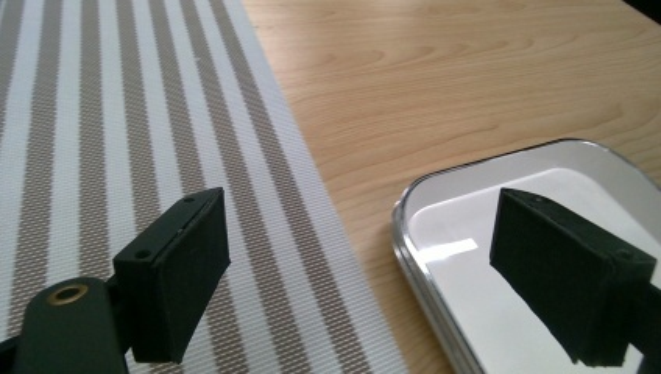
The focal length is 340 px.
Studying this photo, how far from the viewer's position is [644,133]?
0.867 ft

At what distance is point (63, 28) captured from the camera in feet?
0.735

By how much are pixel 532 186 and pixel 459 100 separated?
0.276 feet

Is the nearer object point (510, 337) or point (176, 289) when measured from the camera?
point (176, 289)

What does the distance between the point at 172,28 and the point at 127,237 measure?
168mm

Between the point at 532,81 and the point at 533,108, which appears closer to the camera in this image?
the point at 533,108

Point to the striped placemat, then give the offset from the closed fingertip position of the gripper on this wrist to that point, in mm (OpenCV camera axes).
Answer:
(117, 133), offset (-125, -35, 69)

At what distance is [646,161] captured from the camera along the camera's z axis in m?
0.244

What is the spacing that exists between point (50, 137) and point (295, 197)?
131mm

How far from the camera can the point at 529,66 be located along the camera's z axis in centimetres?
29.6

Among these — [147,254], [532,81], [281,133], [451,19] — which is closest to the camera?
[147,254]

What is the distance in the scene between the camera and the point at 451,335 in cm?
12.4

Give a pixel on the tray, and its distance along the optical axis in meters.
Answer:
[454,285], 0.158 meters

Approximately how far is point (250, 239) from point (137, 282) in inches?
3.81

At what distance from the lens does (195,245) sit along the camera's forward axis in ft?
0.248

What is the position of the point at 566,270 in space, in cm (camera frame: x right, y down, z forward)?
(4.9, 1.7, 6.9)

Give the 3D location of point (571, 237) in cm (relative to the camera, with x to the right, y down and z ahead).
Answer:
(4.9, 1.0, 6.8)

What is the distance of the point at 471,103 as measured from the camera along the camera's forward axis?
0.249 metres

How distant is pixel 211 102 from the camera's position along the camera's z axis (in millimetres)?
206
